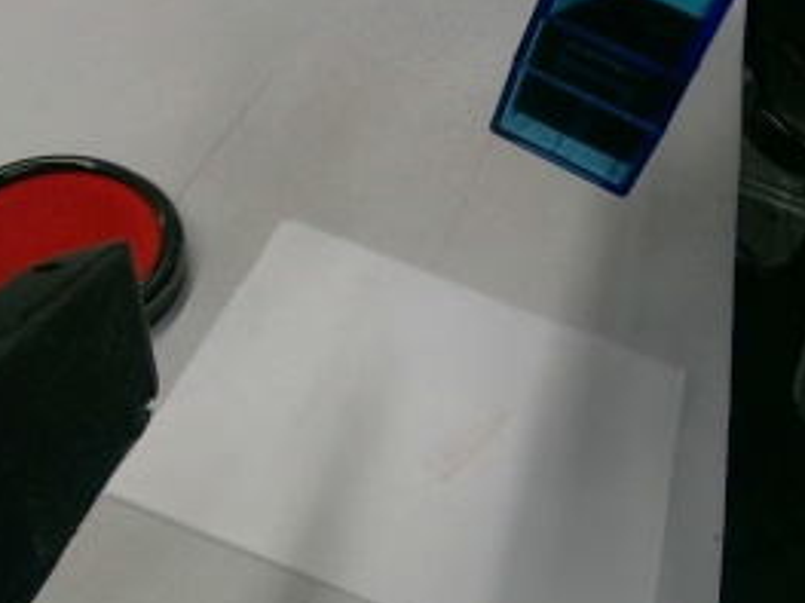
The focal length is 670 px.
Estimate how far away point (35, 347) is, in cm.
6.3
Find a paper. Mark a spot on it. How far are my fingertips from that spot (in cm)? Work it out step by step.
Where the fingertips would meet: pixel (461, 302), depth ≈ 10.8 cm
Paper: pixel (405, 439), depth ≈ 19.5 cm
Ahead = object depth - fingertip depth = 19.5 - 10.8 = 8.7 cm
Right of the fingertips ≈ -1.2 cm
Down from the fingertips ≈ 3.6 cm
Total distance = √(ahead² + right² + down²) = √(8.7² + (-1.2)² + 3.6²) = 9.5 cm
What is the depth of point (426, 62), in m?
0.291
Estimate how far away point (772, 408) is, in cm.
24.3
